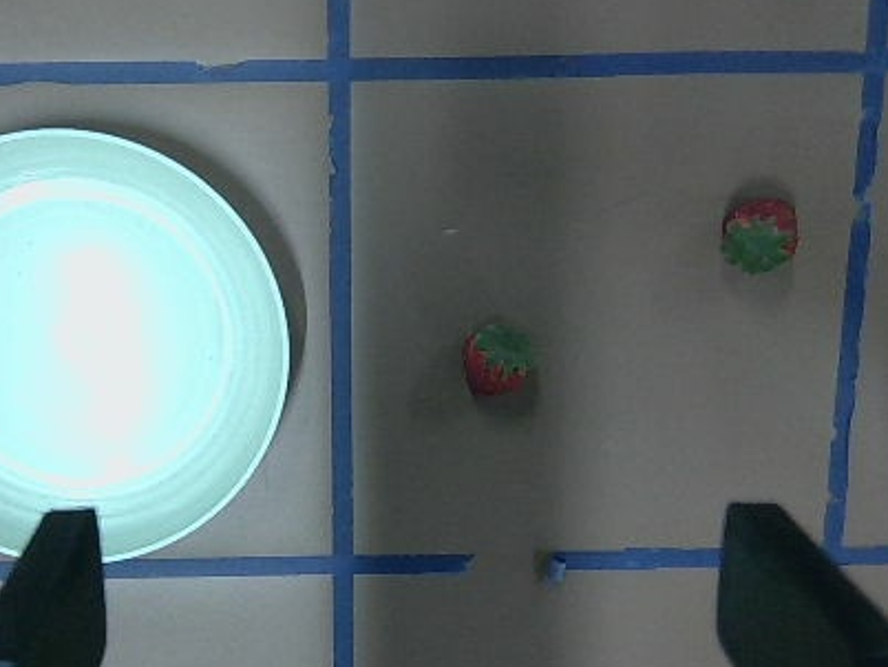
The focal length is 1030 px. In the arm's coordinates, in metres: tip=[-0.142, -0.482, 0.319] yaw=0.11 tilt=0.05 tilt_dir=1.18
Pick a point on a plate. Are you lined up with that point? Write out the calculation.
Plate: at (65, 332)
Going straight down, the gripper lands at: (359, 257)
Gap right in the picture ≈ -0.135 m
Gap up in the picture ≈ -0.031 m
Picture right, in the arm's axes = (cos(yaw), sin(yaw)) = (cos(0.11), sin(0.11)) = (0.994, 0.110)
Picture up, in the arm's axes = (-sin(yaw), cos(yaw)) = (-0.110, 0.994)
Move = gap right × picture right + gap up × picture up = -0.135 × (0.994, 0.110) + (-0.031) × (-0.110, 0.994) = (-0.131, -0.046) m
Goal = tip + move = (-0.142, -0.482) + (-0.131, -0.046) = (-0.273, -0.528) m
Distance to move = √((-0.131)² + (-0.046)²) = 0.139 m
Lined up (within 0.02 m)? 0.139 ≥ 0.02, so no
